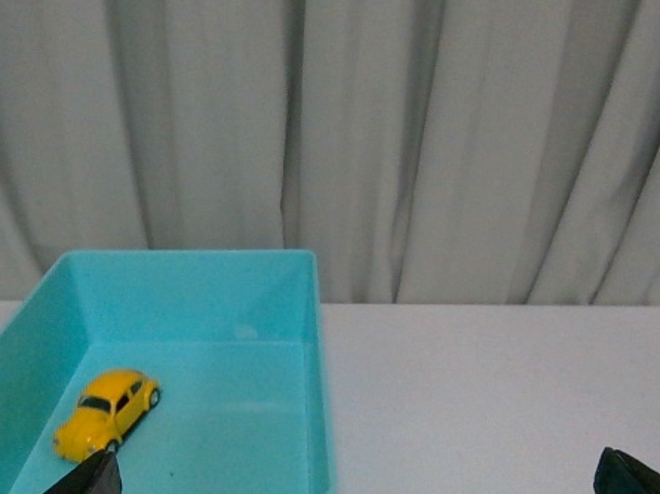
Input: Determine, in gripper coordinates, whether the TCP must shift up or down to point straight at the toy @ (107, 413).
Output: down
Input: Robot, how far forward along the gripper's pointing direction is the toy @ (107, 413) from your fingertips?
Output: 0.275 meters
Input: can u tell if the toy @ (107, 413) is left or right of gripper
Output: left
